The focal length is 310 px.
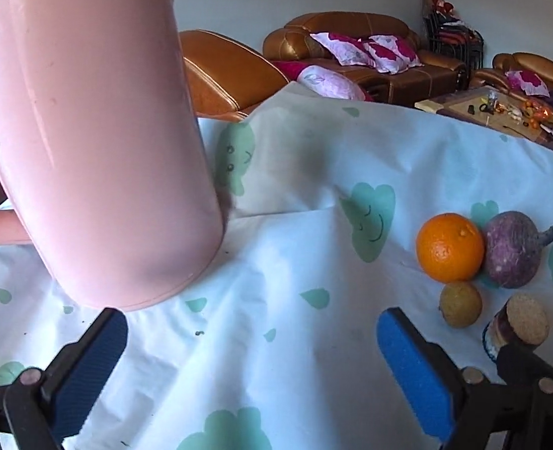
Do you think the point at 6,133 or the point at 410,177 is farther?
the point at 410,177

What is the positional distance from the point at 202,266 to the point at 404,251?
0.447ft

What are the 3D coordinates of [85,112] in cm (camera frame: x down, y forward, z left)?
(-5.2, 11.4, 8.6)

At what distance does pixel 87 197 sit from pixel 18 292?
0.119 metres

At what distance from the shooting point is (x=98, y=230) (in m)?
0.144

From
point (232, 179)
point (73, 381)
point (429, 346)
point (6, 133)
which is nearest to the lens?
point (73, 381)

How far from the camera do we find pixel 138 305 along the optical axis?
0.171 meters

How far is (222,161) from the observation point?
240 millimetres

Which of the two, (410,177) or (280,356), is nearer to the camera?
(280,356)

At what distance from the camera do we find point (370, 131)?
0.702 feet

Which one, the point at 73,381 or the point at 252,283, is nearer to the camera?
the point at 73,381

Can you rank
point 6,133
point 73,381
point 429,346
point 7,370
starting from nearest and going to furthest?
point 73,381, point 429,346, point 6,133, point 7,370

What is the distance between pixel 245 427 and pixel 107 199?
5.06 inches

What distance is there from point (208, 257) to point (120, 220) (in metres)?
0.067

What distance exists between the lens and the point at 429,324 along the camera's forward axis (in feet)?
0.510

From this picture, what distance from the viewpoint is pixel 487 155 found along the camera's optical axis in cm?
20.0

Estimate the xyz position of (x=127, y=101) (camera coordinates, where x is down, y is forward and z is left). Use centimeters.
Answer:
(-5.9, 12.6, 7.0)

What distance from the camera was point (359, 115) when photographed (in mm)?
221

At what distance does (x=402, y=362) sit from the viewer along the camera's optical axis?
0.088m

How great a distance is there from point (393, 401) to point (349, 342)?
0.125ft

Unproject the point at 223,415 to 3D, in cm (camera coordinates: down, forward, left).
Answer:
(8.5, 11.7, 2.2)

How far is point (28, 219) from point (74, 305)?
69 millimetres

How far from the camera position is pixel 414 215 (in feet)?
0.658
